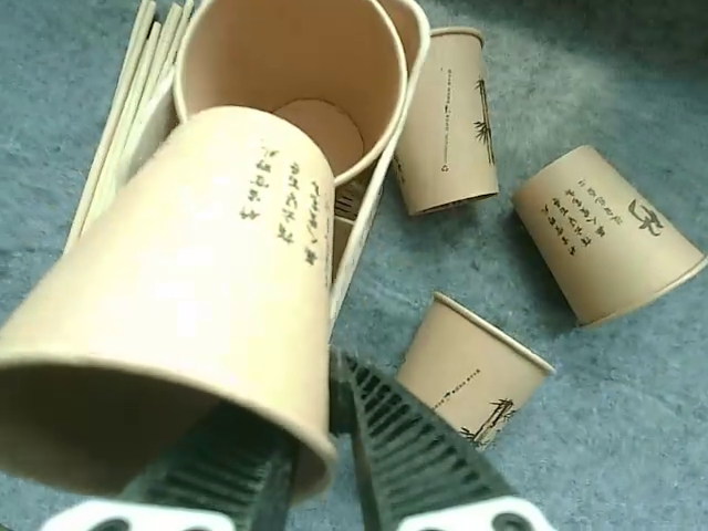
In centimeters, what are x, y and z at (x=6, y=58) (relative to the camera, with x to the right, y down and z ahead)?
(-24.4, -14.2, 33.7)

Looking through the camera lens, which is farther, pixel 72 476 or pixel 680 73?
pixel 680 73

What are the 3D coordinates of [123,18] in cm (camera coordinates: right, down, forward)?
(-16.3, -16.8, 33.9)

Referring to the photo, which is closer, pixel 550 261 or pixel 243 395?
pixel 243 395

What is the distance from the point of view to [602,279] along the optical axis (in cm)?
25.5

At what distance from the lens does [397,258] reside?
12.36 inches

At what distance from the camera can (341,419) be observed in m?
0.11

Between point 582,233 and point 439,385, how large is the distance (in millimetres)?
108

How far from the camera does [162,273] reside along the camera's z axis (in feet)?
0.29

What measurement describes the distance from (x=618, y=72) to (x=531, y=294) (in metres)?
0.16

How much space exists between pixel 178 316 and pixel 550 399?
0.888 feet

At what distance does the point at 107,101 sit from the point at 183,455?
312 millimetres

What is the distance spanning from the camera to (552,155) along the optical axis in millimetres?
320

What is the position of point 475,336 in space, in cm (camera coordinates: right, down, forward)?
(5.3, 3.4, 23.9)

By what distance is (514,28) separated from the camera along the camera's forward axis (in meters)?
0.33

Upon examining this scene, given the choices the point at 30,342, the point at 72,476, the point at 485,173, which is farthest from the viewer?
the point at 485,173

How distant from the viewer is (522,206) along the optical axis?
0.29 m

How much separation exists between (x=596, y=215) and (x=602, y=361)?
0.10 m

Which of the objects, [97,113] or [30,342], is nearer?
[30,342]

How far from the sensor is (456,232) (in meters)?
0.32

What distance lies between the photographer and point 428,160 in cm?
26.4

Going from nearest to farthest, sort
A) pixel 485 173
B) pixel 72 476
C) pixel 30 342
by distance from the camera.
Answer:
1. pixel 30 342
2. pixel 72 476
3. pixel 485 173
